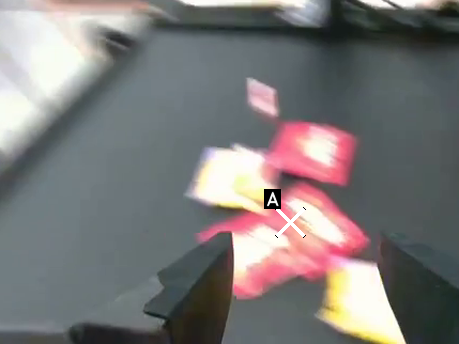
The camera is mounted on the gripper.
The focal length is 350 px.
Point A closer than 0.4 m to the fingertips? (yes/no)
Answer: Yes
